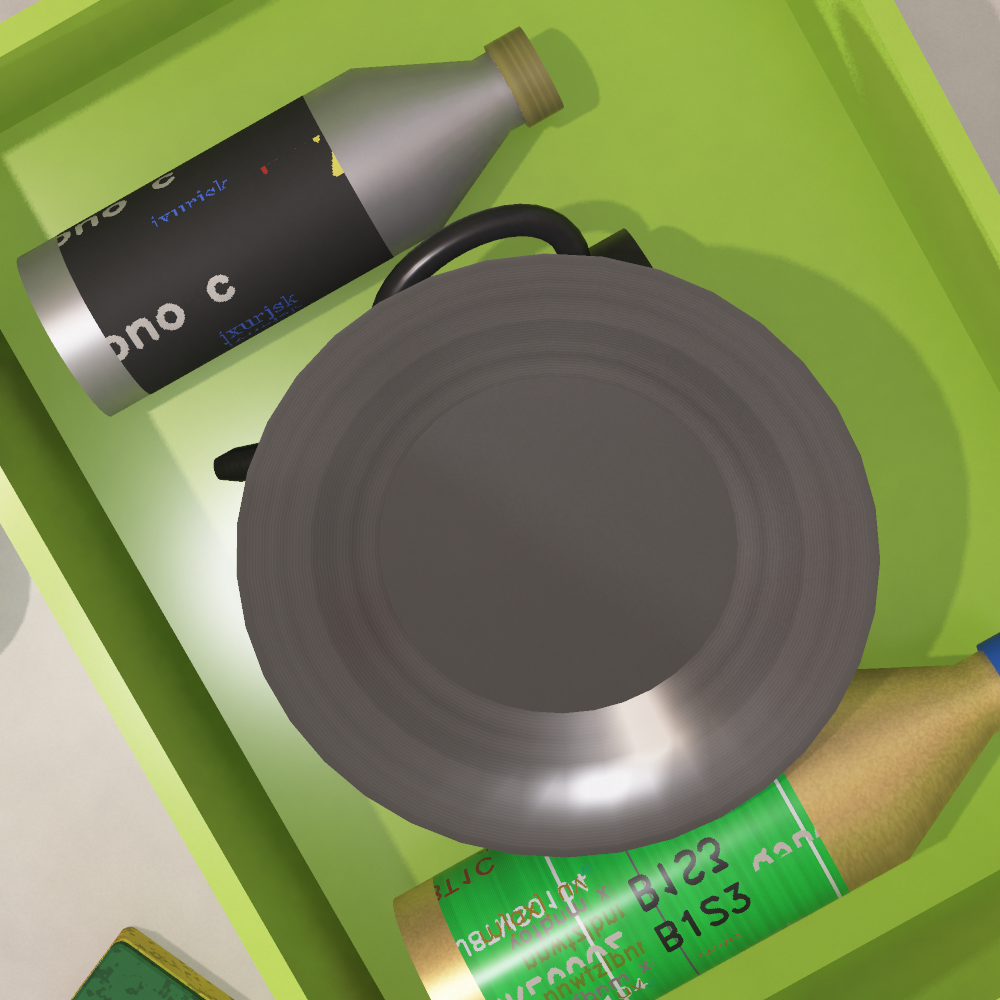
<question>i need the depth for the plate located at (557,555)
(in inches) A rough figure will do. Reply in plain English.</question>
<answer>The distance from the camera to the plate located at (557,555) is 30 in.</answer>
<question>Give me the depth of the bottle located at (276,216). (in inches) A rough figure will do. Reply in plain English.</question>
<answer>The distance from the camera to the bottle located at (276,216) comes out to 31 in.</answer>
<question>Point (950,230) is how far from the camera? (in inches) A rough figure will do. Reply in plain English.</question>
<answer>The estimated depth of point (950,230) from the camera is 31 in.</answer>
<question>Compute the norm of the vector from the bottle located at (276,216) to the plate located at (557,555). (in inches) A rough figure will do. Reply in plain English.</question>
<answer>The segment joining the bottle located at (276,216) and the plate located at (557,555) has a length of 5 in.</answer>
<question>Which is at a greater distance from the camera, point (722,301) or point (594,151)? Reply in plain English.</question>
<answer>Comparing how far point (722,301) and point (594,151) are from the camera, the farther is point (594,151).</answer>
<question>How far back from the lens is point (519,242)? (in inches) A rough figure will do. Reply in plain English.</question>
<answer>In this image, the depth of point (519,242) is roughly 33 in.</answer>
<question>How far away from the viewer does point (702,616) sit? (in inches) A rough figure will do. Reply in plain English.</question>
<answer>The distance from the camera to point (702,616) comes out to 31 in.</answer>
